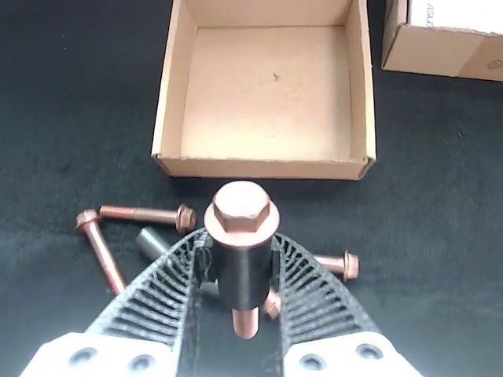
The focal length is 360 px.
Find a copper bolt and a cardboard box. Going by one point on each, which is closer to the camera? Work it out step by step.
Copper bolt: at (182, 217), depth ≈ 27.3 cm
Cardboard box: at (266, 96), depth ≈ 31.3 cm
Compare the depths: 27.3 < 31.3
Closer to the camera: copper bolt
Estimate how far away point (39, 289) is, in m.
0.282
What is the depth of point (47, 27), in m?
0.358
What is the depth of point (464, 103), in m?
0.300
